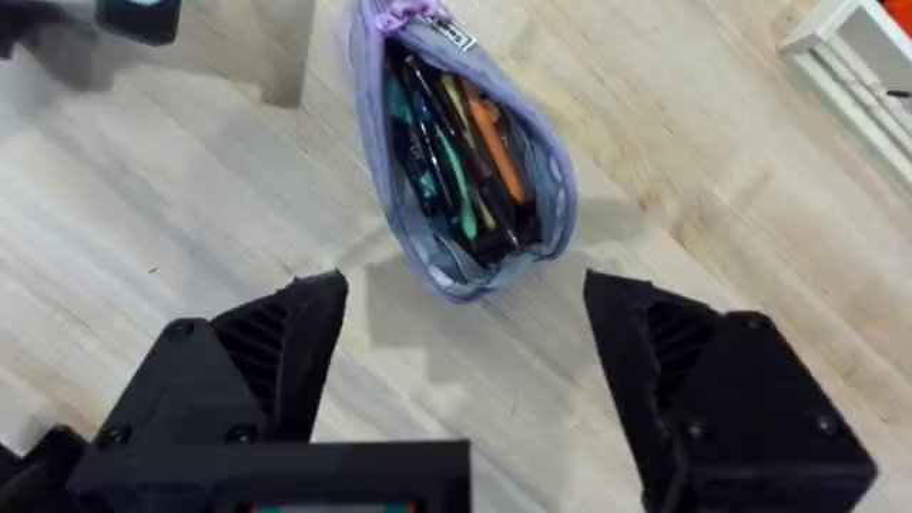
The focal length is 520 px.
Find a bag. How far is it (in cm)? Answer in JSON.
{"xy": [459, 157], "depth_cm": 35.2}
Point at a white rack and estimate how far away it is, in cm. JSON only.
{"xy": [855, 57], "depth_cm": 38.2}
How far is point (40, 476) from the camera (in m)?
0.362
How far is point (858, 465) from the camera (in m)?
0.099
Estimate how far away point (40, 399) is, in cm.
38.7
